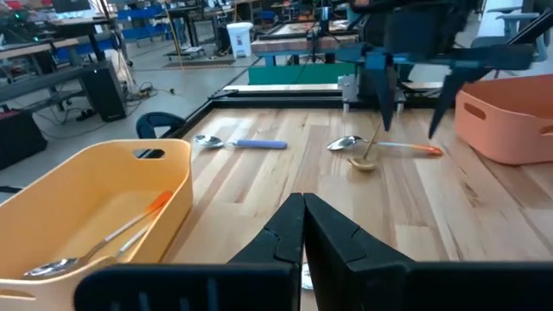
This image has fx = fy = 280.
The estimated depth of the orange-handled spoon near x=422, y=149 from the camera is 43 cm.
Pixel x=32, y=228 has a depth from the camera of 28 cm.
The scene depth at pixel x=182, y=233 is 32 cm.
In camera coordinates, pixel x=222, y=124 has a depth of 59 cm.
Relative to the camera, pixel x=501, y=79 sits at a depth of 44 cm.
The distance separating the orange-handled spoon near x=422, y=149 and pixel x=182, y=233 is roughly 36 cm.
Pixel x=244, y=204 sits 36 cm from the camera.
Pixel x=79, y=28 appears at a camera distance of 336 cm.
